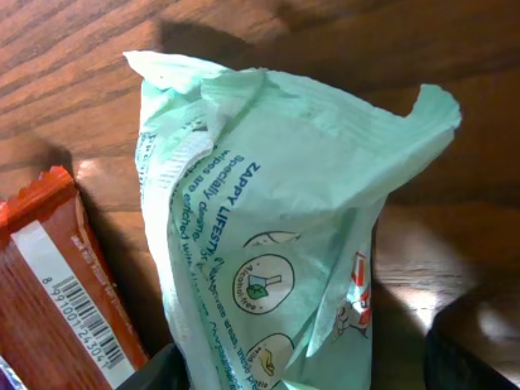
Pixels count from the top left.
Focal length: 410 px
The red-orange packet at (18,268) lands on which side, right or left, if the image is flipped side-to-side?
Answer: right
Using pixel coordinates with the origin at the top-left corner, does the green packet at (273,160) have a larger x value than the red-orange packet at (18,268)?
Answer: yes
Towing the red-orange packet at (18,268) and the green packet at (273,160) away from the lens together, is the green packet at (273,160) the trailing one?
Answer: yes
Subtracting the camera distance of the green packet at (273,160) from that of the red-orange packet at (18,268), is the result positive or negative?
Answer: positive
